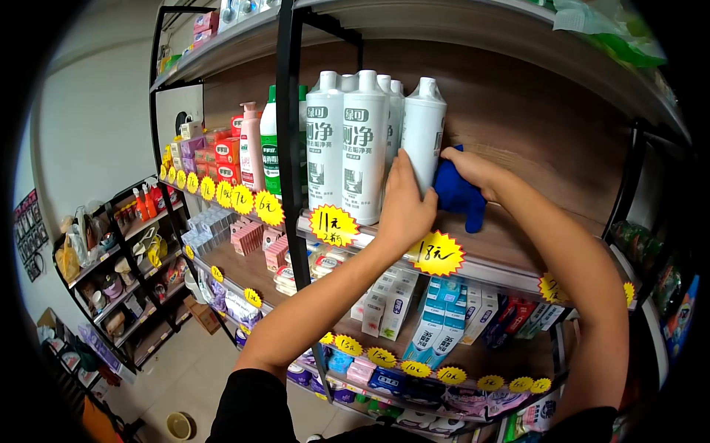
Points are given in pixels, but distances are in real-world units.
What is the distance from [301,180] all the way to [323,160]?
83mm

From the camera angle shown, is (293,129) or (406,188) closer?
(406,188)

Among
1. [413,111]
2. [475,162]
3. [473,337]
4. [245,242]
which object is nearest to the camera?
[475,162]

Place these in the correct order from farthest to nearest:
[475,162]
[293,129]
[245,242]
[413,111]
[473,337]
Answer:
1. [245,242]
2. [473,337]
3. [293,129]
4. [413,111]
5. [475,162]

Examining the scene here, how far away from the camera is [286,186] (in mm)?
412

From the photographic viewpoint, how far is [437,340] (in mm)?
458

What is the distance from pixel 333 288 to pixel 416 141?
0.262 m

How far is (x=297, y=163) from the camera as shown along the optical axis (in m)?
0.398

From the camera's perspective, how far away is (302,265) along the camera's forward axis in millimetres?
522

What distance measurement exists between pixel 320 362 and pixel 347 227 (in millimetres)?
726

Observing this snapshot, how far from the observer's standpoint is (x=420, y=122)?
0.338m

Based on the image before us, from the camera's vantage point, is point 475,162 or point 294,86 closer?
point 475,162

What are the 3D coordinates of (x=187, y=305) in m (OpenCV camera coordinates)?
(-1.646, 0.839, 1.564)

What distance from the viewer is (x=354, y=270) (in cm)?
28.8

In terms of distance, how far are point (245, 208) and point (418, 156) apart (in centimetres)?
40.5

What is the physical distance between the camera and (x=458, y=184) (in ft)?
1.109

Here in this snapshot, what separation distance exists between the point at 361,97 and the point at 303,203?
0.791 feet

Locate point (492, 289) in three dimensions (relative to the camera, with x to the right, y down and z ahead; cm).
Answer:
(39.0, 21.3, 56.6)

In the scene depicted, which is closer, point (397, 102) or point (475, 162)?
point (475, 162)

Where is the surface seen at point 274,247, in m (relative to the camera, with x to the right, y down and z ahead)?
(-0.343, 0.119, 0.852)

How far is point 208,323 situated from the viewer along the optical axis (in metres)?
1.524

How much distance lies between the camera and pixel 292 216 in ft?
1.442

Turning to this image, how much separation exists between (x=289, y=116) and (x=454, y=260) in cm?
37.1
